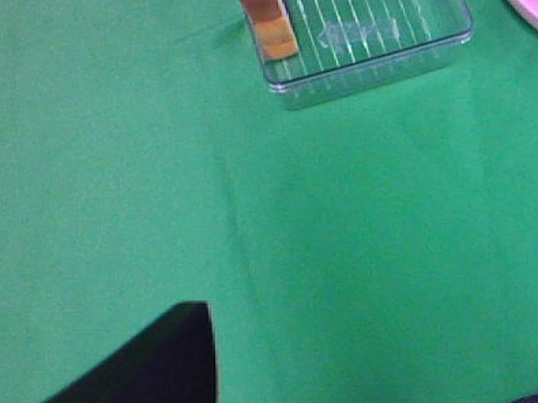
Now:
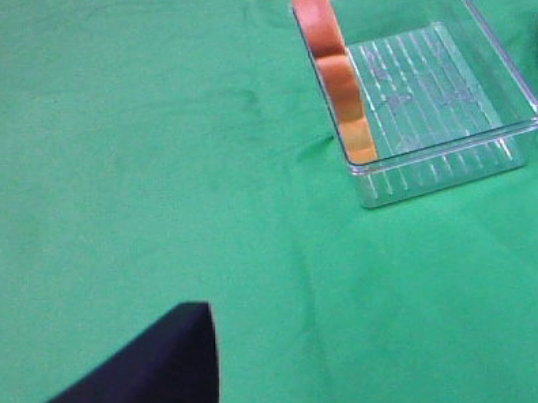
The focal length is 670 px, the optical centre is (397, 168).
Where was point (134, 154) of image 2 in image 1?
[27, 28]
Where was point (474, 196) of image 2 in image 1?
[398, 97]
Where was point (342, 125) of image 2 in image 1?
[259, 25]
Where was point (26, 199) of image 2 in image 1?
out of view
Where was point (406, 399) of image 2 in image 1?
[325, 307]
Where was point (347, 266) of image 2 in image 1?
[269, 172]
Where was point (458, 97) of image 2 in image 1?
out of view
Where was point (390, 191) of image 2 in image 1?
[312, 91]
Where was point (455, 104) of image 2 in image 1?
out of view
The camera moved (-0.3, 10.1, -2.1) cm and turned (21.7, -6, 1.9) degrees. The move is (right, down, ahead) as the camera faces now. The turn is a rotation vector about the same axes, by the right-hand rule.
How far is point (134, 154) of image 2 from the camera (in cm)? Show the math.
Same point in image 1: (27, 28)
Lens distortion: small
Corrected for the turn = (27, 28) rotated by (-21.7, 6, -1.9) degrees = (115, 296)
Disparity in y = 296 - 154 = 142 px
Pixels from centre = 296 - 168 = 128 px
Depth = (focal length * move down - pixels from centre * move ahead) / disparity = (670 * 10.1 - 128 * (-2.1)) / 142 = (6767 - (-268.8)) / 142 = 7035.8 / 142 = 49.5 cm
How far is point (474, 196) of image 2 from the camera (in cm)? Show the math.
Same point in image 1: (398, 97)
Lens distortion: small
Corrected for the turn = (398, 97) rotated by (-21.7, 6, -1.9) degrees = (472, 355)
Disparity in y = 355 - 196 = 159 px
Pixels from centre = 355 - 168 = 187 px
Depth = (focal length * move down - pixels from centre * move ahead) / disparity = (670 * 10.1 - 187 * (-2.1)) / 159 = (6767 - (-392.7)) / 159 = 7159.7 / 159 = 45.0 cm
